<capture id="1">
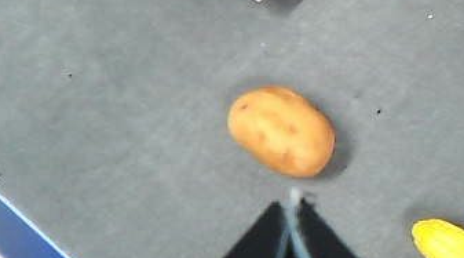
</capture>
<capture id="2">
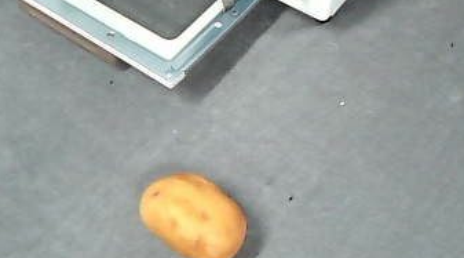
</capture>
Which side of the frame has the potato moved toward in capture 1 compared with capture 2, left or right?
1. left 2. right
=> 2.
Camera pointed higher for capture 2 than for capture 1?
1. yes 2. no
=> 1.
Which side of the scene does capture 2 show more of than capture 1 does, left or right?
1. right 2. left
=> 1.
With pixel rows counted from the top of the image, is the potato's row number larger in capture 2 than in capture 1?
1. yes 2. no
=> 1.
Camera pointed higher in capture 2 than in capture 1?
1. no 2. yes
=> 2.
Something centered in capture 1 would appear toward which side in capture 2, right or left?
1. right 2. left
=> 2.
